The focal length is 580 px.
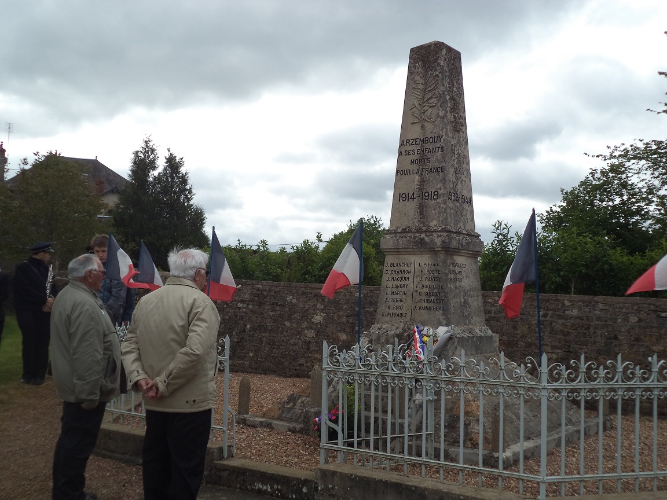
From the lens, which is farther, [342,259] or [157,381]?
[342,259]

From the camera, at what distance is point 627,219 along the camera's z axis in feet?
63.4

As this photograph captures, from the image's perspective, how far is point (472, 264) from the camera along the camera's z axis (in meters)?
7.54

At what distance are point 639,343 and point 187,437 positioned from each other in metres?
7.49

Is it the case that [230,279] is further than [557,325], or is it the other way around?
[557,325]

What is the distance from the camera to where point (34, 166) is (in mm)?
21078

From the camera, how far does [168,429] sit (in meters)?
3.70

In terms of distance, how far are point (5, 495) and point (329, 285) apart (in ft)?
12.4

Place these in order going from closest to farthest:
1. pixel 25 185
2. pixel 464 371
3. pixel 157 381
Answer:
1. pixel 157 381
2. pixel 464 371
3. pixel 25 185

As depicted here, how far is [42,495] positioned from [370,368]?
2.85 m

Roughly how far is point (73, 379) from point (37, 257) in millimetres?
4386

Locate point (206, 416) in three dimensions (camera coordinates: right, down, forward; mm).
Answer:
(-821, 1084, 3746)

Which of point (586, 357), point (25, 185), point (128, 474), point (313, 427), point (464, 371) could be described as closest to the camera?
point (464, 371)

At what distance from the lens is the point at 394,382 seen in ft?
15.6

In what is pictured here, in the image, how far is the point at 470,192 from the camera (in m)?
7.65

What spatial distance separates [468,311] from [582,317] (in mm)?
2962

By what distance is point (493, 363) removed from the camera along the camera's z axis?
23.5ft

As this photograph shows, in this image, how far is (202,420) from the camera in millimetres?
3705

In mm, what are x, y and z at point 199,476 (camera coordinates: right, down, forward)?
(-860, 1454, 3705)

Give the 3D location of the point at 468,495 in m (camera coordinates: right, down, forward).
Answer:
(0.93, 1.69, 3.98)

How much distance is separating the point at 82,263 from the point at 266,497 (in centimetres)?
240

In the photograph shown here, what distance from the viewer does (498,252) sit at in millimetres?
13125

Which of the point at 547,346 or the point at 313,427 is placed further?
the point at 547,346
